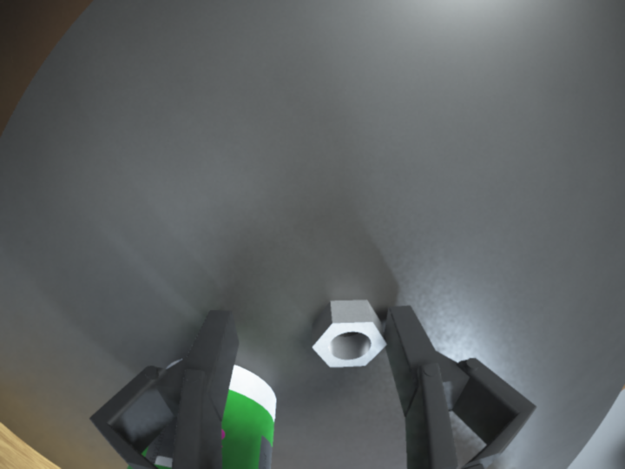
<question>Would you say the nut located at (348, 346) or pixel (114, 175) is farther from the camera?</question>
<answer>The nut located at (348, 346) sits farther back.</answer>
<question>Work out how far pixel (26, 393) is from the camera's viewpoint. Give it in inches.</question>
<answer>That's 7.4 in.</answer>
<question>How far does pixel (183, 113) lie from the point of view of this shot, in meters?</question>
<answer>Roughly 0.085 m from the viewpoint.</answer>
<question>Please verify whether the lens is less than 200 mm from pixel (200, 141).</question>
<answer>yes</answer>
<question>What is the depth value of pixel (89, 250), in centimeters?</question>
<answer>Around 10.7 cm.</answer>
